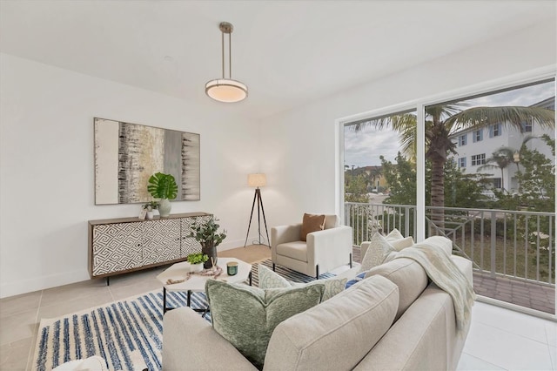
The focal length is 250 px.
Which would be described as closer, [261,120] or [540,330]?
[540,330]

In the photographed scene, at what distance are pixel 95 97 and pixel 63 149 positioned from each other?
765 millimetres

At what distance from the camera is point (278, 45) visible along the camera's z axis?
8.28 feet

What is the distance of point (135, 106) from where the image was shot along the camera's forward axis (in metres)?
3.53

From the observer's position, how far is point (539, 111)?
7.69ft

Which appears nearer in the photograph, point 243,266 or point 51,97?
point 243,266

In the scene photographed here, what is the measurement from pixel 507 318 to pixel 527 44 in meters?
2.46

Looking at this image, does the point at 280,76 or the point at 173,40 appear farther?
the point at 280,76

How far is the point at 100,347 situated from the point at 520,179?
153 inches

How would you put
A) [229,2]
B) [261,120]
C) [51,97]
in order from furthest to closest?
[261,120] > [51,97] > [229,2]

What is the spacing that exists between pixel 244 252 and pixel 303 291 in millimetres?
3643

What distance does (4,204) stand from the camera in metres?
2.66

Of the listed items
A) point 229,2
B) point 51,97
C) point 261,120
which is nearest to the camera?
point 229,2

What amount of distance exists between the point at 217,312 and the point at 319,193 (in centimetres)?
320

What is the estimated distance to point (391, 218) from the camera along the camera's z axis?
11.2 feet

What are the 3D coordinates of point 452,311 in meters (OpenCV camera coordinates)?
(0.86, 0.62, 1.24)

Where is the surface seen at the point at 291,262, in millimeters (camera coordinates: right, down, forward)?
(168, 957, 3102)

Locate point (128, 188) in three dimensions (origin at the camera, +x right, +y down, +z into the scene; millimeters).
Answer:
(-2068, 42, 3439)

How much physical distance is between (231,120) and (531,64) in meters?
3.97

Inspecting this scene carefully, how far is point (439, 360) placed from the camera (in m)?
1.06

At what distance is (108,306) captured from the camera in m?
2.42

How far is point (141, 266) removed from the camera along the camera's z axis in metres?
3.14

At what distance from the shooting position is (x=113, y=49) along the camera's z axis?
258cm
